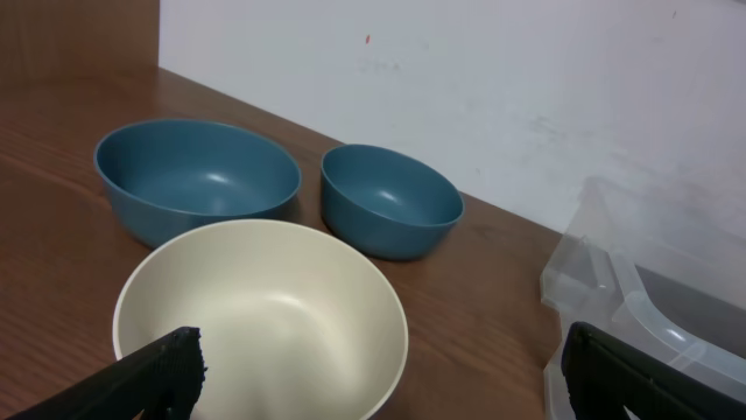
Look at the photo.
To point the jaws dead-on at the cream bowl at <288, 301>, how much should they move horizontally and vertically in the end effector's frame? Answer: 2.7 in left; 5.0 in down
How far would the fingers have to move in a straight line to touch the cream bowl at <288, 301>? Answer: about 8.8 in
